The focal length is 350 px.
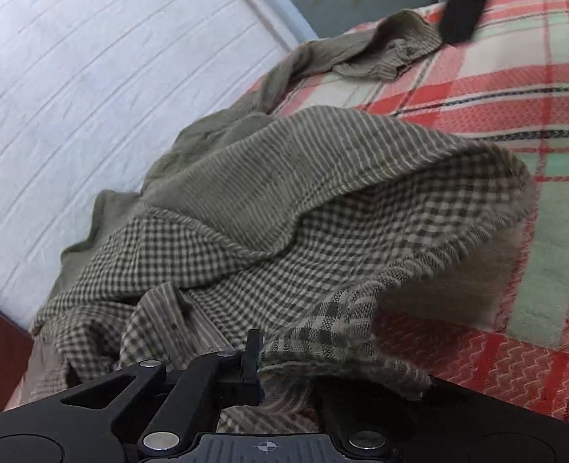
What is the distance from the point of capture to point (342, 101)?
1.152 feet

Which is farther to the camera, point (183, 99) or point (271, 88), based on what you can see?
point (183, 99)

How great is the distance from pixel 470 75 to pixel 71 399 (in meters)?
0.299

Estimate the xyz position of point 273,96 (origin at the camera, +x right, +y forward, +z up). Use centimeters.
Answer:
(-1.4, 46.2, 18.8)

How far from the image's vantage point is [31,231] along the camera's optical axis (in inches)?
18.66

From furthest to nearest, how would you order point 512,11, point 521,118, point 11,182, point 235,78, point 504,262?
point 235,78
point 11,182
point 512,11
point 521,118
point 504,262

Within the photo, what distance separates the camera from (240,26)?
682 millimetres

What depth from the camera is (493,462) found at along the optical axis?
46 millimetres

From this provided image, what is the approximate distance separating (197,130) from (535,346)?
47.0 centimetres

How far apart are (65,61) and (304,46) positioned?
41.5 cm

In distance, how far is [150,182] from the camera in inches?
20.40

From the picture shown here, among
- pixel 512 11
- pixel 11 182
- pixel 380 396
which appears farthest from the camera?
pixel 11 182

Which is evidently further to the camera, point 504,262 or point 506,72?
point 506,72

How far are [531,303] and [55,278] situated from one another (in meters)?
0.629

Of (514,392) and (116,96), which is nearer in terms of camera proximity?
(514,392)

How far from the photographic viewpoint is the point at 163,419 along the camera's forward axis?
0.063m

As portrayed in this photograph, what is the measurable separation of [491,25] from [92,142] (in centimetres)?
60.5

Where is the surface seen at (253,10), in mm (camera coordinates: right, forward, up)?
(-63, 695, 516)

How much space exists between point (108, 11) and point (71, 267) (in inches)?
18.96

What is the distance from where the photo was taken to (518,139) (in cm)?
15.3

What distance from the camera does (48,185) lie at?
48.8 centimetres

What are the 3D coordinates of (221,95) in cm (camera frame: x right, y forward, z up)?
(-12.5, 67.3, 28.0)

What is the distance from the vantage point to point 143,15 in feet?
1.812
